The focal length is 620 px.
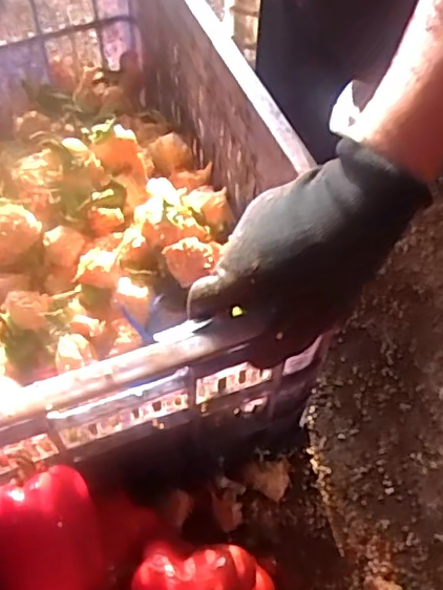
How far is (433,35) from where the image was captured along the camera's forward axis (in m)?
0.325

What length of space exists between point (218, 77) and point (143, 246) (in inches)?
6.07

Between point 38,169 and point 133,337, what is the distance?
0.205m

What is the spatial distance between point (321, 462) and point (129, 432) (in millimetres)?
232

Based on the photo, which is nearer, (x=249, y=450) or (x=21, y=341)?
(x=21, y=341)

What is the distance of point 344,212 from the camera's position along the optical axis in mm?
333

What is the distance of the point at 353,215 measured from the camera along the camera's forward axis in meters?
0.332

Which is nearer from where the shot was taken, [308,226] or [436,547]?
[308,226]

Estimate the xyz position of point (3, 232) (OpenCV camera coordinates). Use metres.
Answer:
(-0.183, -0.051, 0.510)

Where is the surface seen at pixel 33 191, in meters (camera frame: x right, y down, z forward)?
(-0.172, -0.093, 0.559)

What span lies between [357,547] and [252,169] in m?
0.348

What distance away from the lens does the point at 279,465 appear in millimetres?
588

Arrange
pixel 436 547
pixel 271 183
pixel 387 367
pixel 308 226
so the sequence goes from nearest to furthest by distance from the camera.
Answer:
1. pixel 308 226
2. pixel 271 183
3. pixel 436 547
4. pixel 387 367

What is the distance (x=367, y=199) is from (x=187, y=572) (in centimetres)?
27.9

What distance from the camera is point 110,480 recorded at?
1.786 ft

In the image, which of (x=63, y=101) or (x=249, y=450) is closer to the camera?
(x=249, y=450)

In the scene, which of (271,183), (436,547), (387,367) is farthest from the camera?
(387,367)

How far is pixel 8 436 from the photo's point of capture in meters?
0.364

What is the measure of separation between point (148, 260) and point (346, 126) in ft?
0.742

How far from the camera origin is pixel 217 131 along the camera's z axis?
56.5cm

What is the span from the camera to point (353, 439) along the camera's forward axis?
0.619 m

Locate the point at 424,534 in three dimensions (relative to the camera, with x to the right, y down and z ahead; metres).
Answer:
(0.185, 0.221, 0.564)

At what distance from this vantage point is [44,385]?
0.342m
